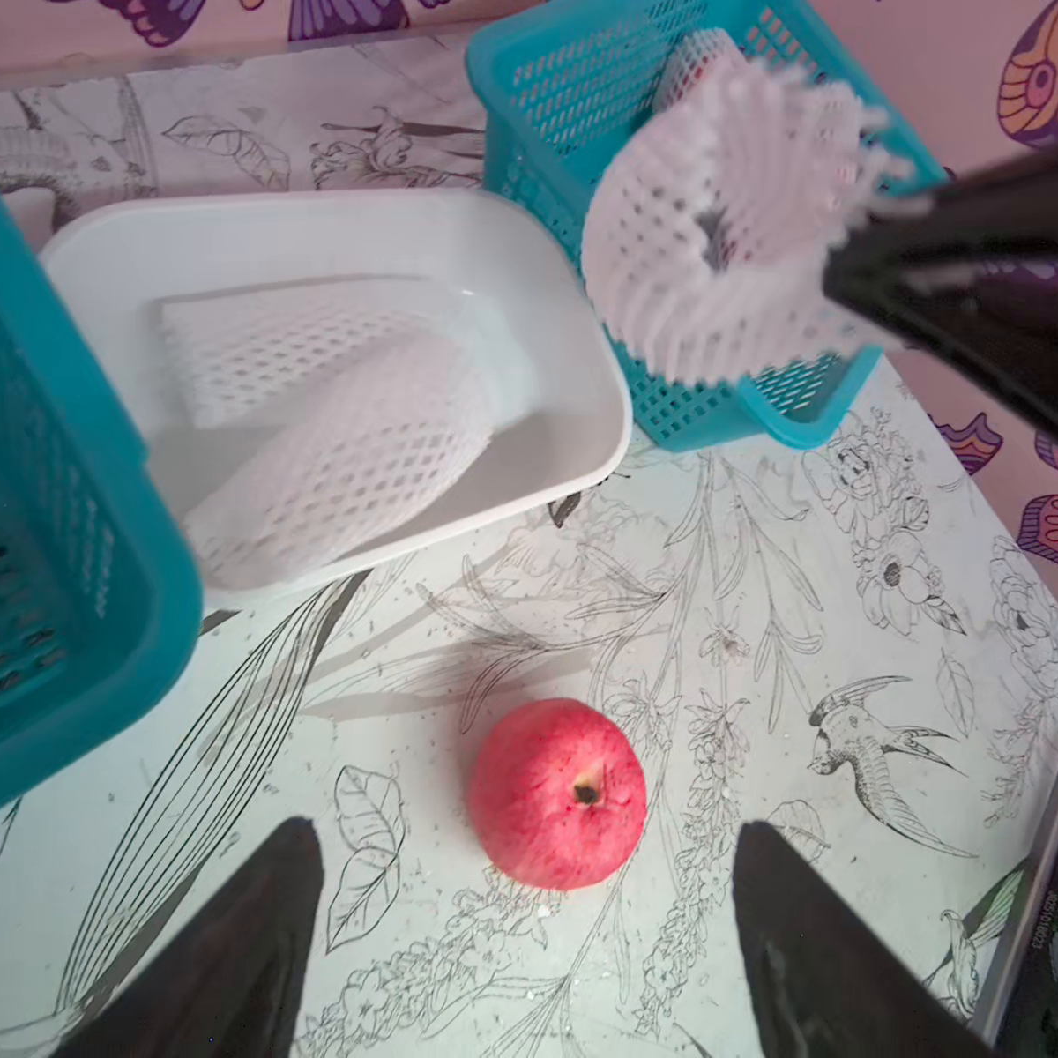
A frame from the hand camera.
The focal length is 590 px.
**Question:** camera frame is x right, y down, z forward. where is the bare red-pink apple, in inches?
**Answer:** (0.4, 4.0, 9.2)

